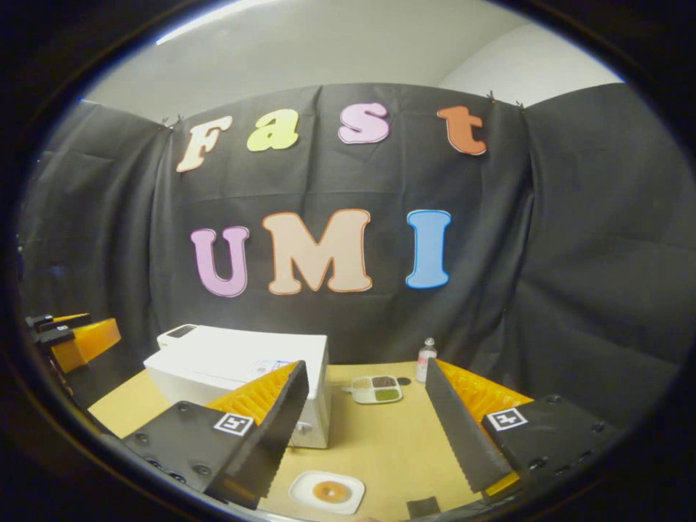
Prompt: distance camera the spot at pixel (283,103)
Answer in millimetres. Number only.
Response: 737

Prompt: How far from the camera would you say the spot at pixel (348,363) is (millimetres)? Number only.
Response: 804

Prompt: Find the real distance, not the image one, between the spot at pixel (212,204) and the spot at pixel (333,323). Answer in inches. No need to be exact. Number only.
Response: 27

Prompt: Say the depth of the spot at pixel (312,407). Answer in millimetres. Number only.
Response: 326

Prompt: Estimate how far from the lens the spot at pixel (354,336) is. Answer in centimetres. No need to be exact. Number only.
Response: 79

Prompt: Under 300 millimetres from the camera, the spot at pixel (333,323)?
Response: no

